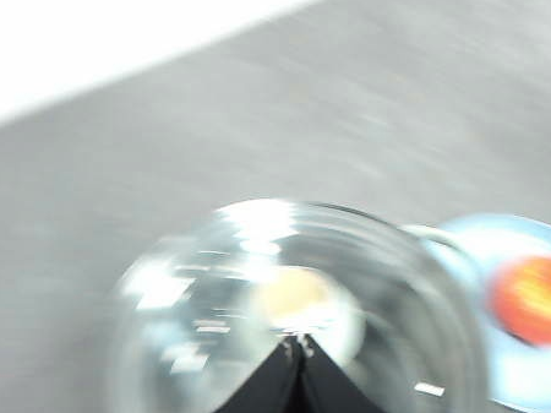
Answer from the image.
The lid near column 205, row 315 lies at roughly 39 cm from the camera.
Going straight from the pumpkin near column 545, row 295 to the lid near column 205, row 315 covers 28 cm.
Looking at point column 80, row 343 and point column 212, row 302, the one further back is point column 80, row 343.
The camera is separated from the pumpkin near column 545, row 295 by 45 cm.
